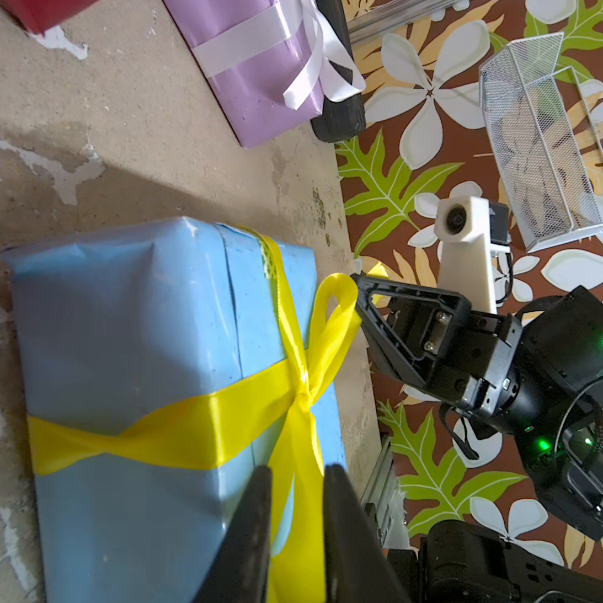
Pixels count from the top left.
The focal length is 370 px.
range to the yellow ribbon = 108 mm.
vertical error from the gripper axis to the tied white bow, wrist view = 118 mm up.
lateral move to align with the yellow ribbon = 30 mm left.
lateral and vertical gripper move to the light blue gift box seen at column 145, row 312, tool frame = 47 mm left; 29 mm up.
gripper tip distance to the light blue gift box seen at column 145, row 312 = 64 mm.
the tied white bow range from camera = 261 mm.
